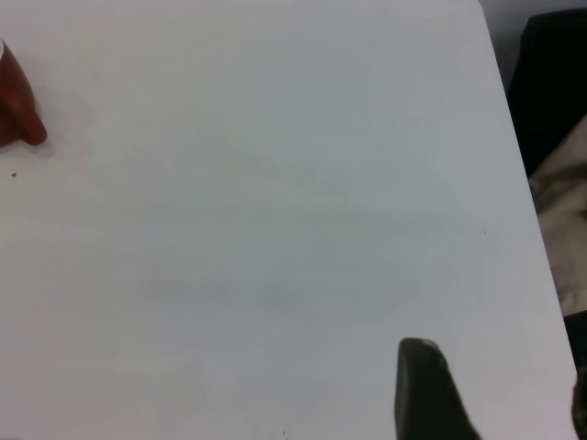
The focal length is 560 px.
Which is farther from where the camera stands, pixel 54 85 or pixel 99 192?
pixel 54 85

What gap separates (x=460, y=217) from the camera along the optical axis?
54.7 centimetres

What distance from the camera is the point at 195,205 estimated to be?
1.750ft

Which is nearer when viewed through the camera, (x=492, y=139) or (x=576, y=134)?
(x=492, y=139)

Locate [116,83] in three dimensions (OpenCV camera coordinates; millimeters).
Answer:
(-184, -151, 601)

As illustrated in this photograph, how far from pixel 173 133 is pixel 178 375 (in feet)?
0.819

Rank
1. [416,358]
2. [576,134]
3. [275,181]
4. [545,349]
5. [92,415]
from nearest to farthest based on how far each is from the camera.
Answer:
[416,358] → [92,415] → [545,349] → [275,181] → [576,134]

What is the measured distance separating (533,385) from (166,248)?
33.6 centimetres

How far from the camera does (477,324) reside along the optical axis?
49.2 centimetres

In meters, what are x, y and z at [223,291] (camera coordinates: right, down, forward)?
(-0.057, 0.059, 0.491)

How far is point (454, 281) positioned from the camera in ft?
1.677

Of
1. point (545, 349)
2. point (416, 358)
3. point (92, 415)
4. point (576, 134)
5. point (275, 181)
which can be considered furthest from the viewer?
point (576, 134)

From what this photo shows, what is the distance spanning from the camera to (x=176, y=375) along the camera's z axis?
452 mm

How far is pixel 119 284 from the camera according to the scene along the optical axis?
0.487 m

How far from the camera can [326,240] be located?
0.524 metres

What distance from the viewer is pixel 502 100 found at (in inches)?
24.84

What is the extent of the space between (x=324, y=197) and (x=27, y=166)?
0.288m

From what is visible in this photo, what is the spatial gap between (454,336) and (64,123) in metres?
0.429

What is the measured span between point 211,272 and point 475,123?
33.2 centimetres

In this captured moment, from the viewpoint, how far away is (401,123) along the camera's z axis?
1.982 feet

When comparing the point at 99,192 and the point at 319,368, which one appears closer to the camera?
the point at 319,368

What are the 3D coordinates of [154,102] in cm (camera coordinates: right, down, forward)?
(-14.2, -13.0, 59.2)

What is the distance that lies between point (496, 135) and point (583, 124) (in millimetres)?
320
